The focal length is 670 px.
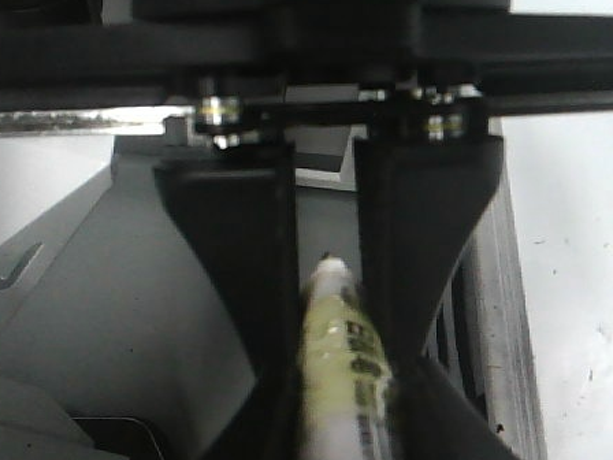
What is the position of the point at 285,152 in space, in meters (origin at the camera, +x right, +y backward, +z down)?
(-0.003, -0.112, -0.013)

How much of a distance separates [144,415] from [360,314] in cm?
109.7

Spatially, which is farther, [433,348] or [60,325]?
[60,325]

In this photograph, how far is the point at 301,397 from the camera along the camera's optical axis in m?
0.099

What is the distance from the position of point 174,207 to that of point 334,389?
4.0 centimetres

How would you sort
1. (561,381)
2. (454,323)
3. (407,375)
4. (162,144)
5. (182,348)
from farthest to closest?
(182,348)
(454,323)
(561,381)
(162,144)
(407,375)

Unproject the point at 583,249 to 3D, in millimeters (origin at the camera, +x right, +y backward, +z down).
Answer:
(111, -263, 8)

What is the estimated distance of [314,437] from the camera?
0.285ft

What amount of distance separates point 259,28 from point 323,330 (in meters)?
0.053

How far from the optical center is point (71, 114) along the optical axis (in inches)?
5.21

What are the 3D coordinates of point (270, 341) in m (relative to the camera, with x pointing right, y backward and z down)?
(-0.007, -0.124, 0.021)

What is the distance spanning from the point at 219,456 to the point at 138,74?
0.217 ft

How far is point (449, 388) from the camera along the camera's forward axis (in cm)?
10.2

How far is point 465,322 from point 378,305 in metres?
0.171

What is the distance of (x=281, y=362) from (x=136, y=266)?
1205 millimetres

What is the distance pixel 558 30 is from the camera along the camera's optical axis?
107 millimetres

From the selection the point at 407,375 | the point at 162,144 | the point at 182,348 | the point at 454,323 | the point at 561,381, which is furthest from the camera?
the point at 182,348

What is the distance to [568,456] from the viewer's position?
0.234 metres

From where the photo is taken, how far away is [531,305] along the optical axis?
0.269m

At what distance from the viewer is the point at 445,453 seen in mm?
81

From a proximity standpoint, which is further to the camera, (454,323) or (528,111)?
(454,323)

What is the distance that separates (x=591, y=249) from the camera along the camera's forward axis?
261 mm

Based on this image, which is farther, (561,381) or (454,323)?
(454,323)
